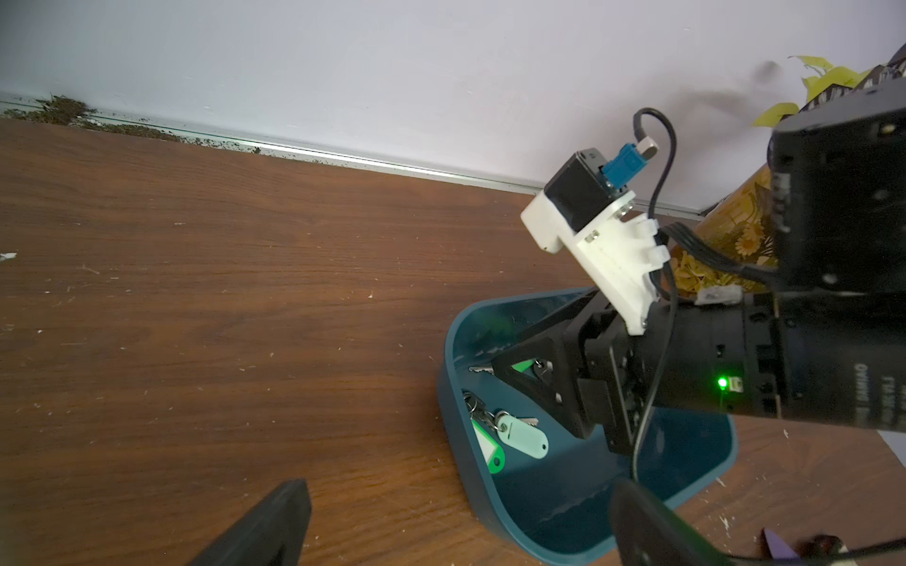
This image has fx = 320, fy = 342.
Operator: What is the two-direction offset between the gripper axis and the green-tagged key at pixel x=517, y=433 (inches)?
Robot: right: 2 inches / down: 5 inches
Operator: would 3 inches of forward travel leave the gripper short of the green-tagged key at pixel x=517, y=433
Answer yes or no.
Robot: yes
